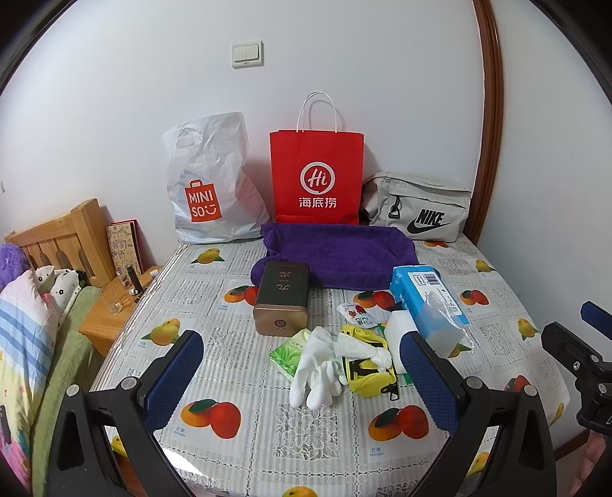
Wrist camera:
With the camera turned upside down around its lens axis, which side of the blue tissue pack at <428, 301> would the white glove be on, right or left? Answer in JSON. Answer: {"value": "right"}
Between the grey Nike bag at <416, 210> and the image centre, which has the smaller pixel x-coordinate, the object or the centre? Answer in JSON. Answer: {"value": "the centre"}
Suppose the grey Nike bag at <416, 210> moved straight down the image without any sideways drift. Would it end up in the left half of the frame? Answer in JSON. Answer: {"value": "no"}
